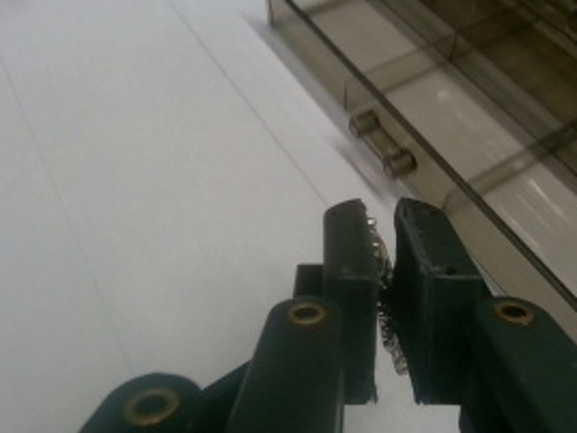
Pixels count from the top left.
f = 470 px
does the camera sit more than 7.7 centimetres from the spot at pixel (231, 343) yes
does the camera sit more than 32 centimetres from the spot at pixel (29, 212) no
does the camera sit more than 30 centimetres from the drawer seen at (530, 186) no
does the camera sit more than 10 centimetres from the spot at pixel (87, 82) yes
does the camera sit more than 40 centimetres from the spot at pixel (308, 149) no
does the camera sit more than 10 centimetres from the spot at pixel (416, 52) yes
